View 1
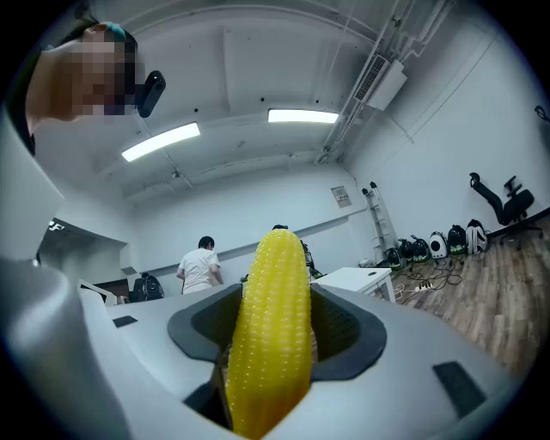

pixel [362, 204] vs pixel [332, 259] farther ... pixel [362, 204]
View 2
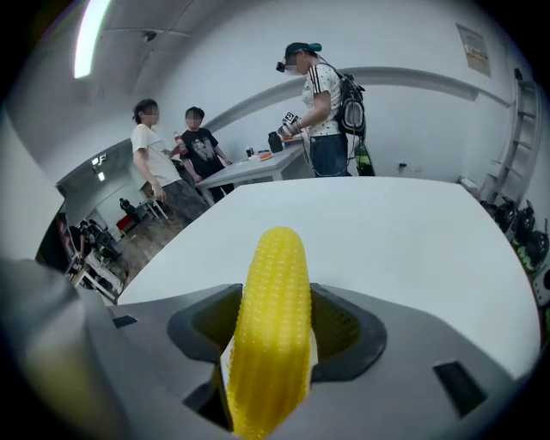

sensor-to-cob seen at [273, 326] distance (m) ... 0.07
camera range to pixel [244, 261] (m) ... 0.22
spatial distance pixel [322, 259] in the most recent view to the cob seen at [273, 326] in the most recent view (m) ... 0.13
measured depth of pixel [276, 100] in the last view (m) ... 1.23
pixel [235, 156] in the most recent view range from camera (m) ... 1.99
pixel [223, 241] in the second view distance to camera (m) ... 0.28
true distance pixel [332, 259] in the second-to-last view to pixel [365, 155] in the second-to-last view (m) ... 2.61
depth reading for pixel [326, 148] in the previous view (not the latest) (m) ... 2.48
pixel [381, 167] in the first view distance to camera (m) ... 2.30
